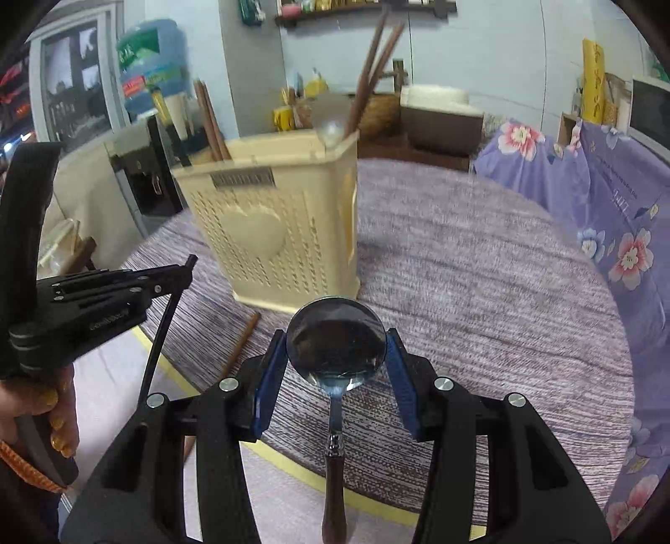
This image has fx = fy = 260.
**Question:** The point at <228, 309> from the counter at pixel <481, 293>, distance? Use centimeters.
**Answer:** 27.1 centimeters

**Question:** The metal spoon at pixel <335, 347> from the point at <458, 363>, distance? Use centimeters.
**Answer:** 13.6 centimeters

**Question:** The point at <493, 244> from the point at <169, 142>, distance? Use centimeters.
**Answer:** 97.2 centimeters

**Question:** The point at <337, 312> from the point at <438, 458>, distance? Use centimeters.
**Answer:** 7.7 centimeters

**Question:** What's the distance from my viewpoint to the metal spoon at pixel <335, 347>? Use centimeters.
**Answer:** 11.0 centimeters

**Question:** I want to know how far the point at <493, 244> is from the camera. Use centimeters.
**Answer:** 29.4 centimeters

